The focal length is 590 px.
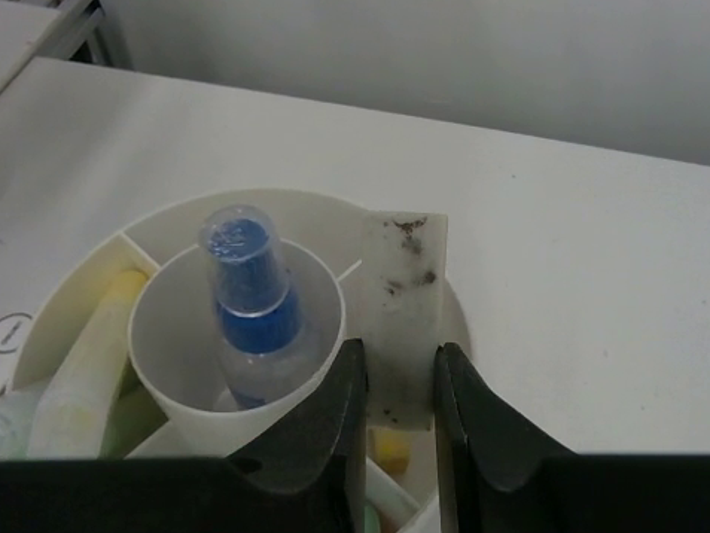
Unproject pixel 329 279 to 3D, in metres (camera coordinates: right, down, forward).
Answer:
(-0.007, 0.004, 0.183)

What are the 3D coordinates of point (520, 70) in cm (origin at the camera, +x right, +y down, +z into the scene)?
(13.2, -15.7, 45.9)

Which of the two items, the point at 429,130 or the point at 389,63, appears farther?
the point at 389,63

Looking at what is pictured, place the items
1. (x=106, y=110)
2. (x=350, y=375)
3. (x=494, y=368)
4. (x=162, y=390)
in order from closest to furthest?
(x=350, y=375)
(x=162, y=390)
(x=494, y=368)
(x=106, y=110)

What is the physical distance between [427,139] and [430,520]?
241 millimetres

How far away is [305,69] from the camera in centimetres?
51.0

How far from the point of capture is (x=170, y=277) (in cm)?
18.7

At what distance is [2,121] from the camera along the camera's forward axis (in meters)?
0.40

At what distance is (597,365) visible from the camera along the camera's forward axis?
11.50 inches

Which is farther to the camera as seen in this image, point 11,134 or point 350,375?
point 11,134

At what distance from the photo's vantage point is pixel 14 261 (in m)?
0.33

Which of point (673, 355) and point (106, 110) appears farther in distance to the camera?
point (106, 110)

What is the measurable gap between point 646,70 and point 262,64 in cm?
31.6

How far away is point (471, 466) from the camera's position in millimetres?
73

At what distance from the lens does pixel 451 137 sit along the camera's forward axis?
0.39m

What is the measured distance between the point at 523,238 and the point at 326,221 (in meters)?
0.15

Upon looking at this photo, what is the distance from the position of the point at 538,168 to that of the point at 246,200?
0.21 meters

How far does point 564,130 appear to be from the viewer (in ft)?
1.60

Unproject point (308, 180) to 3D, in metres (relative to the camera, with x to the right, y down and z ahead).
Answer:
(-0.028, -0.053, 0.366)

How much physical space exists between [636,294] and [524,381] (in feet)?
0.30

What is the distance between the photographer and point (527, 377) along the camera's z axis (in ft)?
0.95

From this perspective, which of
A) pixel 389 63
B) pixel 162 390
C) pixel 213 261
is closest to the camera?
pixel 213 261

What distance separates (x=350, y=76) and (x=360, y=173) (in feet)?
0.55
